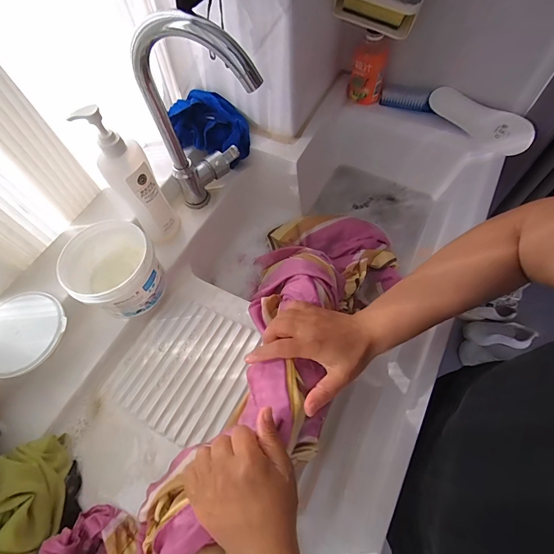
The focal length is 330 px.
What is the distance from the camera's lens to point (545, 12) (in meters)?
0.563

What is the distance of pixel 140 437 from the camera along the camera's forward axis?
45.8 cm

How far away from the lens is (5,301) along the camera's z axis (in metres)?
0.526

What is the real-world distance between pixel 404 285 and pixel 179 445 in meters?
0.361

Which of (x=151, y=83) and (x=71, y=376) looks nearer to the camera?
(x=151, y=83)

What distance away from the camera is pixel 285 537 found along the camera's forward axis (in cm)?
26.9

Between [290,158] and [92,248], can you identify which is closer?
[92,248]

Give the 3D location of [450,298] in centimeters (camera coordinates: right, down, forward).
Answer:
(19.1, 2.4, 36.3)

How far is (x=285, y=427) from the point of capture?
13.51 inches

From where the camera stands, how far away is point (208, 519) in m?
0.289

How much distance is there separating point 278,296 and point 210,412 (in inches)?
7.57

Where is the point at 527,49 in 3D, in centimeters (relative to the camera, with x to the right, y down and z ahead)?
(48.4, -44.0, 63.9)

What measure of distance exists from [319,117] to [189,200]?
0.356 meters

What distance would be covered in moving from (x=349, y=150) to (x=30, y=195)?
0.639 metres

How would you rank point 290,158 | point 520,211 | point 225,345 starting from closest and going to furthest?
point 520,211, point 225,345, point 290,158

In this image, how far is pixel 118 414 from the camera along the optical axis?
0.476m

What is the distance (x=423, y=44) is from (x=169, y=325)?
2.327ft

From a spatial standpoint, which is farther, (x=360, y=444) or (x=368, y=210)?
(x=368, y=210)

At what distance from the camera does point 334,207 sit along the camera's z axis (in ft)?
2.567

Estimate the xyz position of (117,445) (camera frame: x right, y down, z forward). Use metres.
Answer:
(-0.221, 0.233, 0.458)

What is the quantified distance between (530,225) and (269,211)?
0.490 meters

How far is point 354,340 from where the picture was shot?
0.381m

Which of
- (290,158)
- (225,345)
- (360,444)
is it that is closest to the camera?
(360,444)
